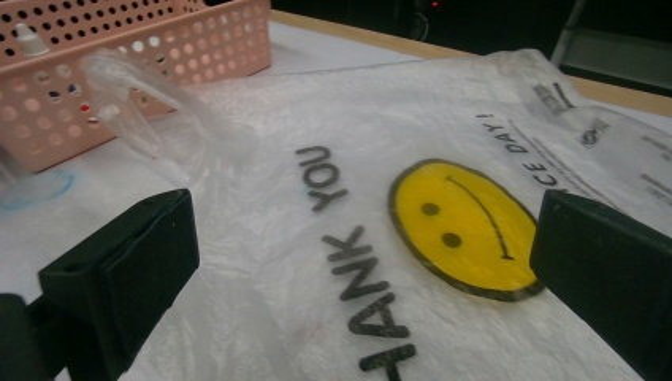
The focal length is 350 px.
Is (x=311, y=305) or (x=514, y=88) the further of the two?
(x=514, y=88)

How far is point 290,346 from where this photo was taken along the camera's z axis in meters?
0.166

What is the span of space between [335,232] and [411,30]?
187.9 centimetres

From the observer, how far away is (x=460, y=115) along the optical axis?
0.296m

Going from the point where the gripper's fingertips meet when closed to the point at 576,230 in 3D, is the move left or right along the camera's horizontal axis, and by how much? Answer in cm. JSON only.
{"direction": "right", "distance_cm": 4.4}

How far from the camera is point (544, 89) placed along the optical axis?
297 millimetres

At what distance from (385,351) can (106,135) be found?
297mm

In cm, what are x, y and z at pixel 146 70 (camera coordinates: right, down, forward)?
(-15.1, -9.6, 27.4)

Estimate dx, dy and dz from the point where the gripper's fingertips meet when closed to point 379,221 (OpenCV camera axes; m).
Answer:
(0.019, 0.013, 0.109)

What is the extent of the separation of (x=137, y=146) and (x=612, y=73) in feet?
5.436

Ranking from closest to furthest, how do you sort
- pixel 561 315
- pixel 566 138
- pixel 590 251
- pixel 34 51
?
pixel 590 251
pixel 561 315
pixel 566 138
pixel 34 51

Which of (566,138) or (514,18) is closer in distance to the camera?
(566,138)

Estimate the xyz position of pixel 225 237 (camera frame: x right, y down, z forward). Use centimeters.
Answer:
(-6.9, 3.0, 21.9)

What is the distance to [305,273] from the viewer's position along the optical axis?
19.5cm

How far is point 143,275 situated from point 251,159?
0.717ft

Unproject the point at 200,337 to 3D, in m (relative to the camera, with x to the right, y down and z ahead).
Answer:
(-0.068, 0.074, 0.172)

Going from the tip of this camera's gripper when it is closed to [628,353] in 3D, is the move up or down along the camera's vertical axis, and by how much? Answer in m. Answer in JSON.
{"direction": "down", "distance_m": 0.025}

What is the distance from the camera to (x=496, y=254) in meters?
0.196

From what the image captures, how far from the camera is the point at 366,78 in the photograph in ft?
1.095

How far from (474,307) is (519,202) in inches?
3.40

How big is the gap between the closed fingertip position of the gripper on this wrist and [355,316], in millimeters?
85

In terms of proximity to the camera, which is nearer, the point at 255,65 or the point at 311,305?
the point at 311,305

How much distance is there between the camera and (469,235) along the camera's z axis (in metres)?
0.207

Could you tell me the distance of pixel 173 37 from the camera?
314mm

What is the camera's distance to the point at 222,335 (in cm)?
17.2

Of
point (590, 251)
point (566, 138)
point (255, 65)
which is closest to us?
point (590, 251)

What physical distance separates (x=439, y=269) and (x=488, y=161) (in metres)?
0.108
